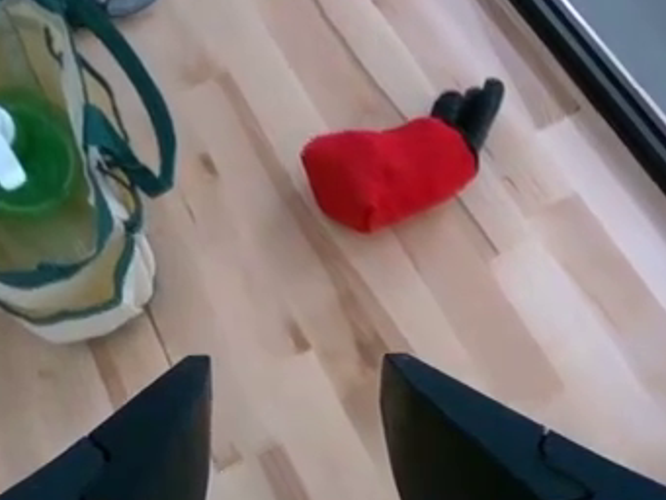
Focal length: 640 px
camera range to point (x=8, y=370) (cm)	39
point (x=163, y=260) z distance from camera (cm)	43
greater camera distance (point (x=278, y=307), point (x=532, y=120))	point (x=532, y=120)
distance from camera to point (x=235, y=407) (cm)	40
